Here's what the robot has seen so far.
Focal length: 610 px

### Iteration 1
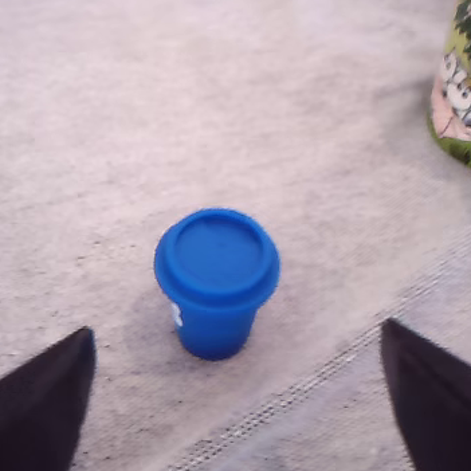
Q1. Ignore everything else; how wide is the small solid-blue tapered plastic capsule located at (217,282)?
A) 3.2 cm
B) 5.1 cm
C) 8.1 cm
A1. A) 3.2 cm


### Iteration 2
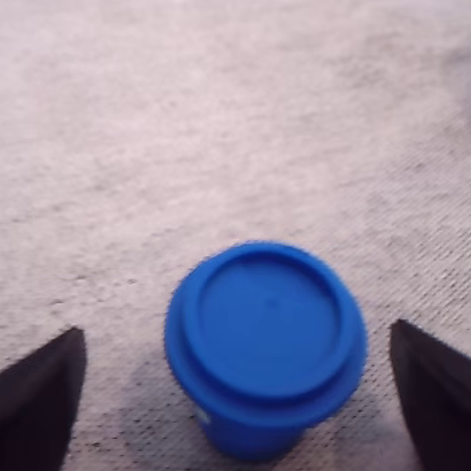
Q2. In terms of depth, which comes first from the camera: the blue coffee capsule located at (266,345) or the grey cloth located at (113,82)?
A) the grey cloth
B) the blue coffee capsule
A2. B) the blue coffee capsule

